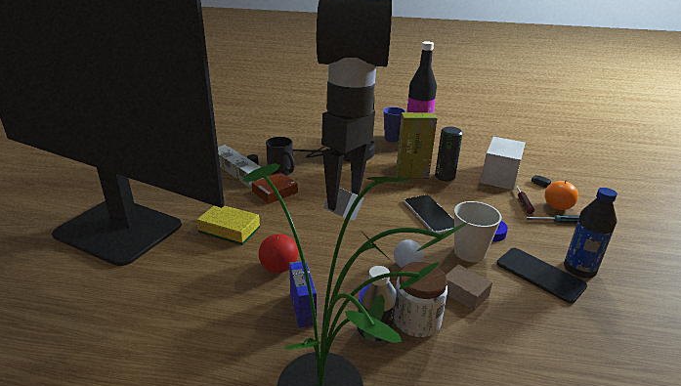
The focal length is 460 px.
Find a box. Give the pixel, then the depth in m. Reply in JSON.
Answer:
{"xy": [280, 185], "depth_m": 1.093}

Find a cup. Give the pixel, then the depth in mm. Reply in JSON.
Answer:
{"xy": [475, 235], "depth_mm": 864}

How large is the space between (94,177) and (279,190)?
0.49 metres

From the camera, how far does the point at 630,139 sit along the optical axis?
1.45m

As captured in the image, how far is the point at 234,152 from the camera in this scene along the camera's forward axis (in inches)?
47.58

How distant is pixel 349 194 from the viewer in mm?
747

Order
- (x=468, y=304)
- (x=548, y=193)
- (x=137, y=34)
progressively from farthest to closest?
(x=548, y=193)
(x=468, y=304)
(x=137, y=34)

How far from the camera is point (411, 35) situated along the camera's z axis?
2.73 meters

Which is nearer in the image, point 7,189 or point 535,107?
point 7,189

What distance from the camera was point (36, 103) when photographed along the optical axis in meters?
0.88

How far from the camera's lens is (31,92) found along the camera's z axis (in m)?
0.87

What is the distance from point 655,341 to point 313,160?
847 millimetres

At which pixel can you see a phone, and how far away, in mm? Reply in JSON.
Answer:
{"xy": [542, 275], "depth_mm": 867}

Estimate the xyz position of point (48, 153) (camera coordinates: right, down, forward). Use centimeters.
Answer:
(-81.5, -10.9, 126.2)

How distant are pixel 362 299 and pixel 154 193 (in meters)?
0.65

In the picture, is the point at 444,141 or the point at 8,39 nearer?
the point at 8,39

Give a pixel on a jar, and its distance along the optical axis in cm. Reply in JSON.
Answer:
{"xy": [420, 301], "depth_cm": 69.9}

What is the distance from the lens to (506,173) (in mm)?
1142

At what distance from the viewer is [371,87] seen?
66.0 cm

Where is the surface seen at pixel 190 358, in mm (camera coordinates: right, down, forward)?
(-227, 249, 694)

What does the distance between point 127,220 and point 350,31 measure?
0.63 metres
